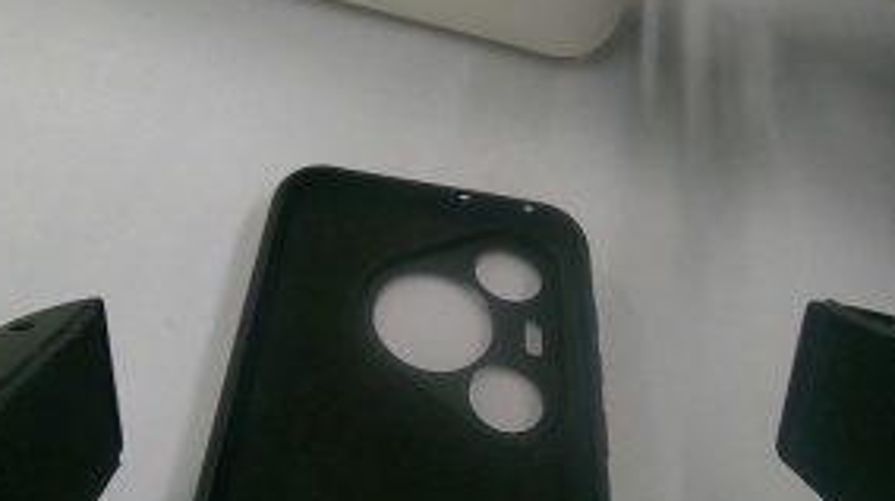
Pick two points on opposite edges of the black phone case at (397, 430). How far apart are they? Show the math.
Real size ~ 8.3 cm
Edge pixels: (215, 430), (603, 430)
Size in the image = 603 - 215 = 388 px
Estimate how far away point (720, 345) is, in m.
0.17
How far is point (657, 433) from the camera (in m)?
0.16
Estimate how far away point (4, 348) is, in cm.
7.7
